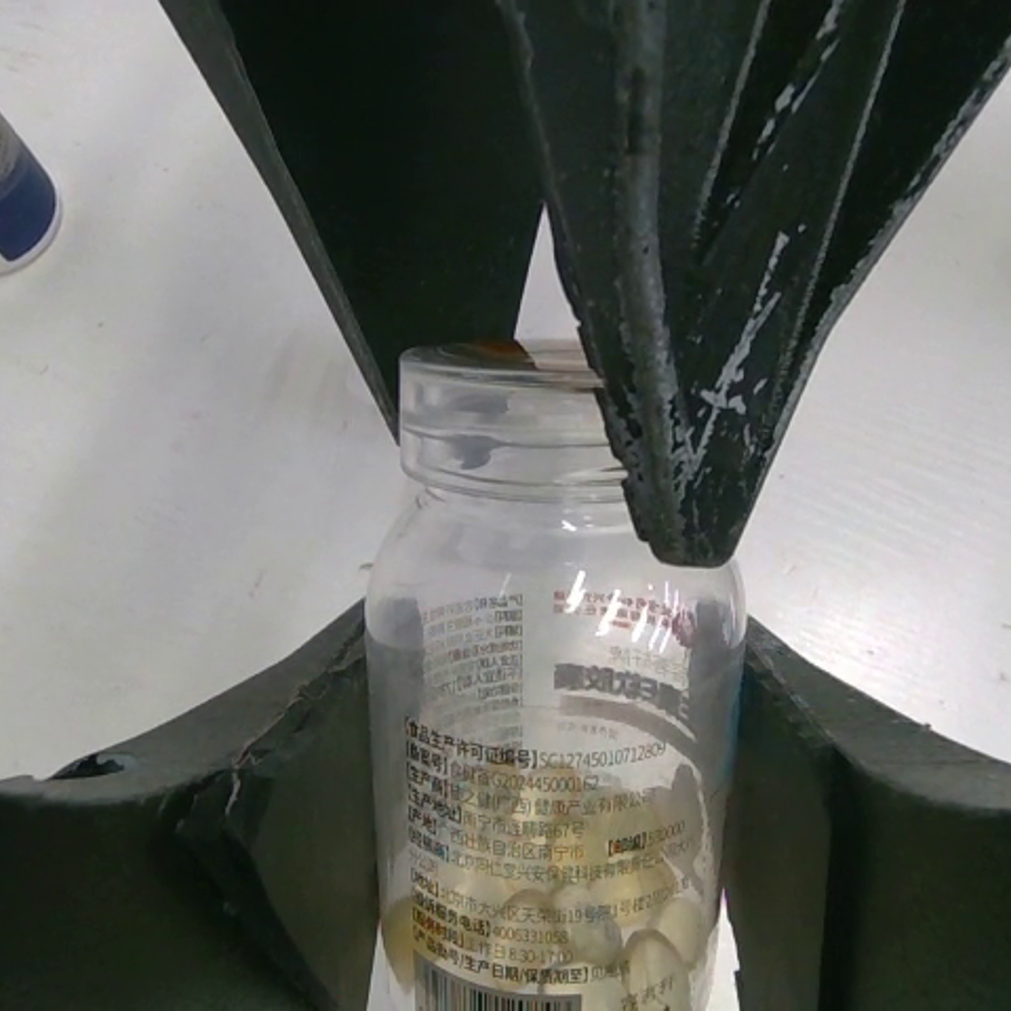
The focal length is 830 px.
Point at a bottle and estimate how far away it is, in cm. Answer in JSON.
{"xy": [557, 672], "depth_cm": 9.0}
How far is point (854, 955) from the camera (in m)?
0.068
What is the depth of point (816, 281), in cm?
7.9
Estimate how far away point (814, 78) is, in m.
0.066
